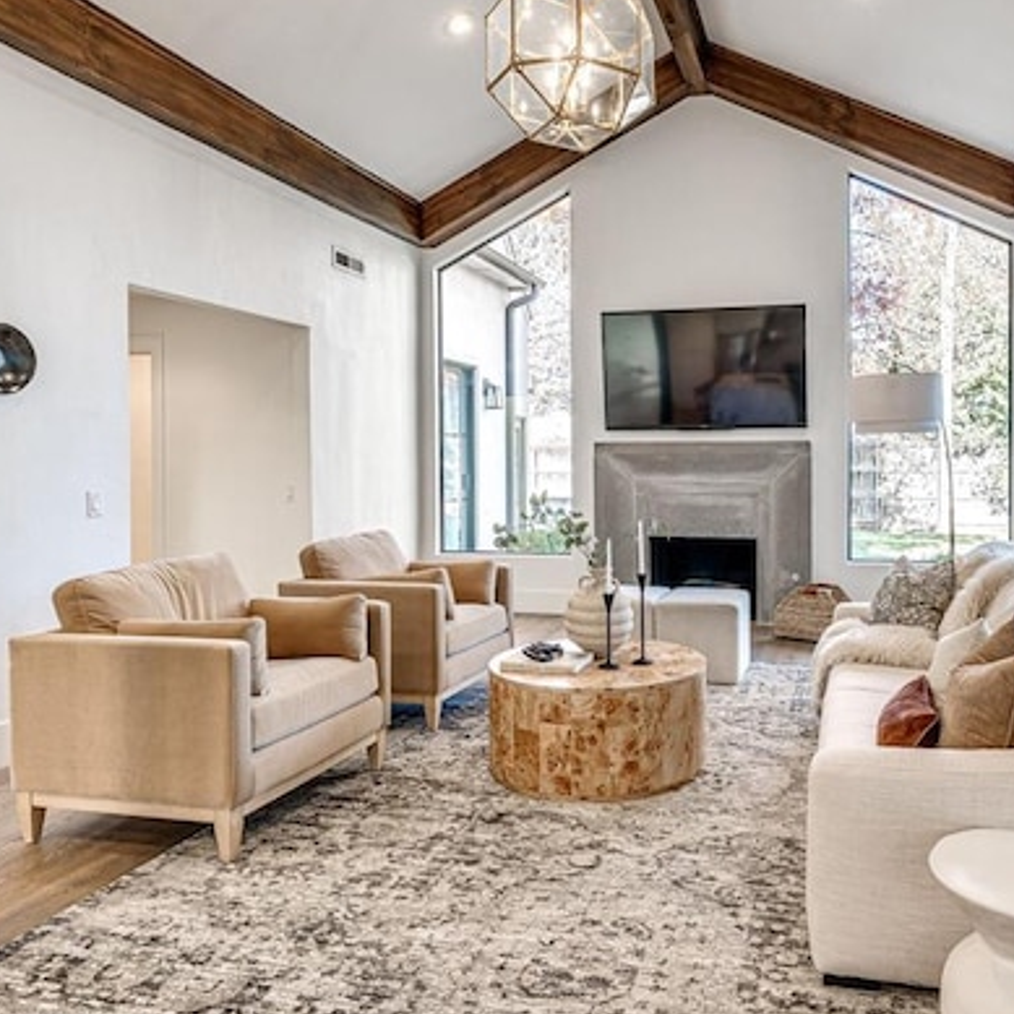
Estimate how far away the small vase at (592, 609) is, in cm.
399.6
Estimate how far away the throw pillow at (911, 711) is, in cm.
256.4
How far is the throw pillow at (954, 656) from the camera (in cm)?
301.4
